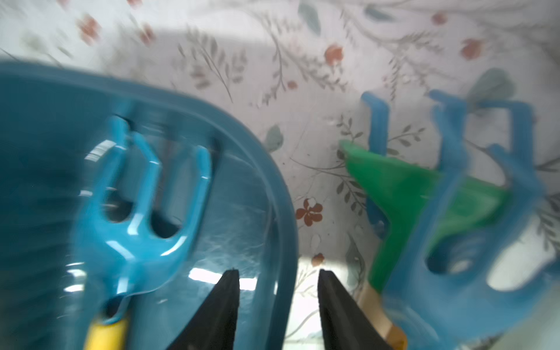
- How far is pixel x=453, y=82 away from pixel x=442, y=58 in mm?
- 15mm
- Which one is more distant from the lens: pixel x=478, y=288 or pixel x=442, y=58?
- pixel x=442, y=58
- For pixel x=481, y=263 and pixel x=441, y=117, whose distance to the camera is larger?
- pixel x=441, y=117
